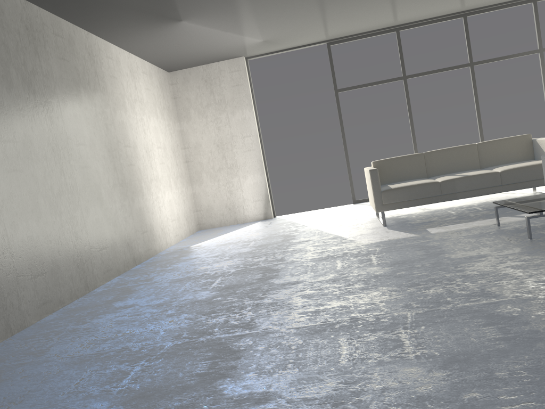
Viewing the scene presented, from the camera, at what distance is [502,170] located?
459 centimetres

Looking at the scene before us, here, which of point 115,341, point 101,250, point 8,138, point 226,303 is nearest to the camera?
point 115,341

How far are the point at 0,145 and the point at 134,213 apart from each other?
206 centimetres

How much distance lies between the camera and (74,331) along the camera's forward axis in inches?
117

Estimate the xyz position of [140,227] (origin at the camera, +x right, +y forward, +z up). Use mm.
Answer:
(-1497, 5363, -257)

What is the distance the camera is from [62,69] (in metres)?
4.27

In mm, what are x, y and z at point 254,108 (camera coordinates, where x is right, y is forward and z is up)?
(-276, 7298, 1485)

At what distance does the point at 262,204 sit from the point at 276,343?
17.1 feet

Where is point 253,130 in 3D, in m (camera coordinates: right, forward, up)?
(-0.30, 7.22, 1.14)

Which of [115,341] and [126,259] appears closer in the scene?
[115,341]

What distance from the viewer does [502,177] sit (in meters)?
4.57

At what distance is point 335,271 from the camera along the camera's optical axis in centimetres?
329

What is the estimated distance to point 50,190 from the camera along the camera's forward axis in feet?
12.4

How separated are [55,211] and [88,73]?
1666 mm

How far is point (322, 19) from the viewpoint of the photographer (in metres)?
5.97

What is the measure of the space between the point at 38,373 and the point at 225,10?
3.97m

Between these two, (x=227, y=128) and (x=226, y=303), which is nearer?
(x=226, y=303)

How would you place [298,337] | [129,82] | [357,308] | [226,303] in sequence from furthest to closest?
1. [129,82]
2. [226,303]
3. [357,308]
4. [298,337]

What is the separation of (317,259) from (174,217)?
127 inches

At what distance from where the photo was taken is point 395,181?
5.29 metres

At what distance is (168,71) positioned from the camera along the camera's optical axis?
7.21m

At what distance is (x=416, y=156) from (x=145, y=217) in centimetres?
318

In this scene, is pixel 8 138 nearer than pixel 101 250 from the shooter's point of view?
Yes
